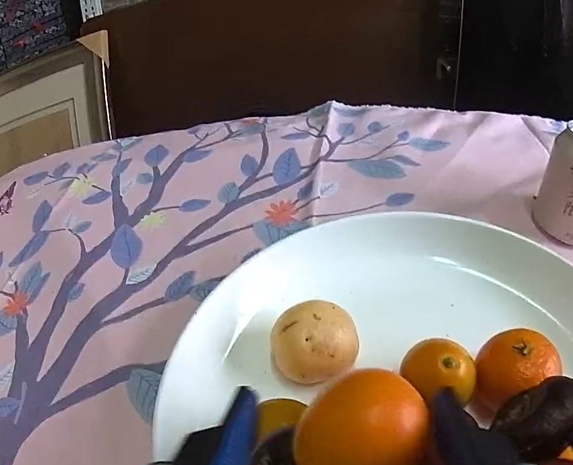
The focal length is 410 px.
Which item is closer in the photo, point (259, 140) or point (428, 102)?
point (259, 140)

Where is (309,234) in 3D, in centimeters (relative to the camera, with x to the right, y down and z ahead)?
(1.3, 0.1, 24.1)

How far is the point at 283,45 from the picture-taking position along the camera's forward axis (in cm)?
91.2

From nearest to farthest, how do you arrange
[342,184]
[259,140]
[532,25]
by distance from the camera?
1. [342,184]
2. [259,140]
3. [532,25]

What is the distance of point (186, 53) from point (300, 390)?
93.7 centimetres

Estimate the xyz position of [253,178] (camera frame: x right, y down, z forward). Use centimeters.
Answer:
(-3.0, -4.8, 35.8)

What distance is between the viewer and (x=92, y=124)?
0.930 meters

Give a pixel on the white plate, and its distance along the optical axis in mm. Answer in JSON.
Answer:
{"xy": [482, 272], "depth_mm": 231}

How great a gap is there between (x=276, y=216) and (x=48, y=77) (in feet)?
3.080

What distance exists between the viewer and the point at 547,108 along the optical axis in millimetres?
864

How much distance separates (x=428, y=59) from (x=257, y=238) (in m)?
0.846

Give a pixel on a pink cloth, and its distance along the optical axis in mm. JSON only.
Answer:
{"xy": [101, 272], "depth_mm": 283}

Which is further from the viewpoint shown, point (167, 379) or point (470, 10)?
point (470, 10)

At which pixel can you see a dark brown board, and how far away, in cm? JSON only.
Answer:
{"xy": [278, 48], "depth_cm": 91.7}

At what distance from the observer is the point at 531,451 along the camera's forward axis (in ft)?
0.360

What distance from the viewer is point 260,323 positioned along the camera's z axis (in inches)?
8.44

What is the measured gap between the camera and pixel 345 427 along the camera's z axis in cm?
9.1

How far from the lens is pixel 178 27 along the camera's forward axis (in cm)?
88.8

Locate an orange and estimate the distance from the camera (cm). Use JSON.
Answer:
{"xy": [361, 434], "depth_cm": 8.9}

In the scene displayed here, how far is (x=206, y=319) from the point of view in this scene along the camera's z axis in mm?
199

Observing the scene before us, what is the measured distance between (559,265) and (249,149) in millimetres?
288
